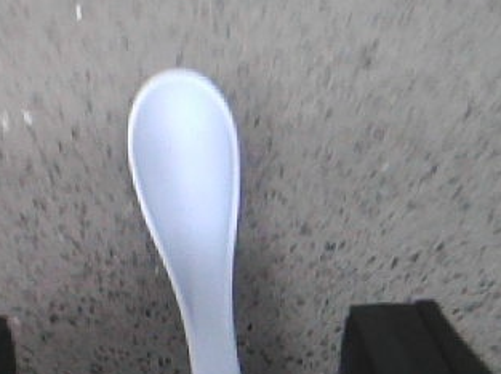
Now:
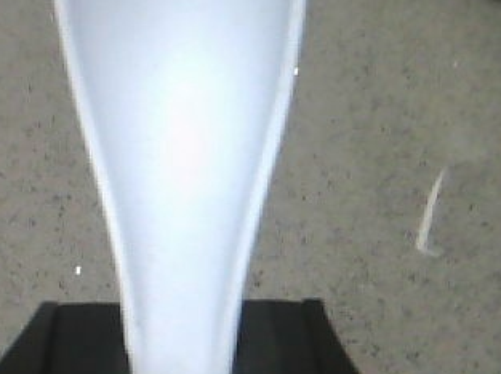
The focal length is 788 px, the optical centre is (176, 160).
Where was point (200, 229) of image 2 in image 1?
moved
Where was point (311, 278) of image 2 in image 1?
[447, 54]
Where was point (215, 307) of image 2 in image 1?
moved
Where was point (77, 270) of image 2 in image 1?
[70, 1]
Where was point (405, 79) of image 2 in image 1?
out of view
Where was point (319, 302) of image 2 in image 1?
on the gripper
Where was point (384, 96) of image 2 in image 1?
out of view
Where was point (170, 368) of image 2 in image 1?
moved
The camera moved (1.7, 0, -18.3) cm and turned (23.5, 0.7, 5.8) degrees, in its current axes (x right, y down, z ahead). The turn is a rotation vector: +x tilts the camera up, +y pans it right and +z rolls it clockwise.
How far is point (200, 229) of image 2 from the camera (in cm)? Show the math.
Match in image 1: it moved, so can't triangulate
Estimated depth ≈ 11.1 cm
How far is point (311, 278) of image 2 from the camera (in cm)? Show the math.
Match in image 1: (447, 54)
Lens distortion: small
Without the rotation = (447, 54) rotated by (-23.5, -0.7, -5.8) degrees = (447, 355)
Parallax in x = 447 − 311 = 136 px
Pixels from centre = 447 − 176 = 271 px
Depth = (focal length × move right − pixels from centre × move ahead) / parallax = (788 × 1.7 − 271 × (-18.3)) / 136 = (1339.6 − (-4959.3)) / 136 = 6298.9 / 136 = 46.3 cm
